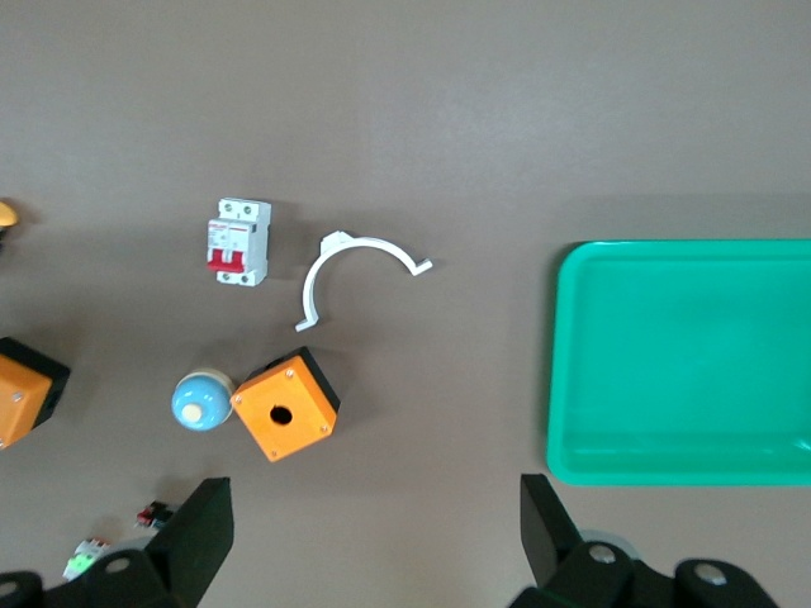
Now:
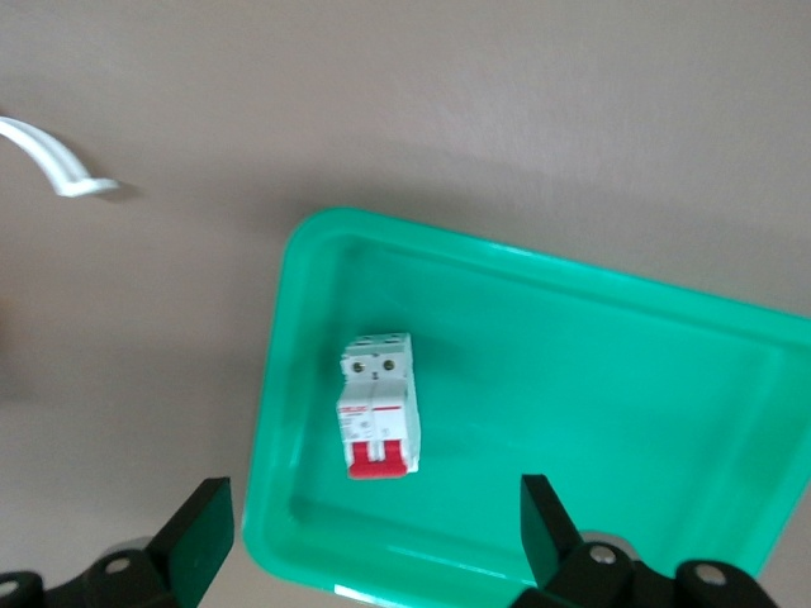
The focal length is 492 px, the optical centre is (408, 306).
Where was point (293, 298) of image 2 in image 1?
[566, 302]
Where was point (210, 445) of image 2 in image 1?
[504, 414]
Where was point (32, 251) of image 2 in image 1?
[377, 316]
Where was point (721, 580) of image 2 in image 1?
on the gripper
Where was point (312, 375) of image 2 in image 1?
[571, 349]
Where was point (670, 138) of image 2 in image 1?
[764, 157]
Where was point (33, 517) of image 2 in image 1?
[384, 497]
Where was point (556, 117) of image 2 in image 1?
[695, 161]
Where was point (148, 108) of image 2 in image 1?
[449, 211]
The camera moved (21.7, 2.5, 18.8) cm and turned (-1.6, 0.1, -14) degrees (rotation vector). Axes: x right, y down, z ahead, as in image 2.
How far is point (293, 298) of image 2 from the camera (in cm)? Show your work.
Match in image 1: (566, 302)
Lens distortion: small
With the camera's turn undone = (566, 302) rotated by (1.6, -0.1, 14) degrees = (563, 327)
Parallax in x = 563 − 293 = 270 px
Pixels from centre = 563 − 408 = 155 px
Depth = (focal length × move right − pixels from centre × move ahead) ÷ parallax = (492 × 21.7 − 155 × 18.8) ÷ 270 = (10676.4 − 2914) ÷ 270 = 7762.4 ÷ 270 = 28.7 cm
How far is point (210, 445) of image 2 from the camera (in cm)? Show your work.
Match in image 1: (504, 414)
Lens distortion: small
With the camera's turn undone = (504, 414) rotated by (1.6, -0.1, 14) degrees = (475, 420)
Parallax in x = 475 − 210 = 265 px
Pixels from centre = 475 − 408 = 67 px
Depth = (focal length × move right − pixels from centre × move ahead) ÷ parallax = (492 × 21.7 − 67 × 18.8) ÷ 265 = (10676.4 − 1259.6) ÷ 265 = 9416.8 ÷ 265 = 35.5 cm
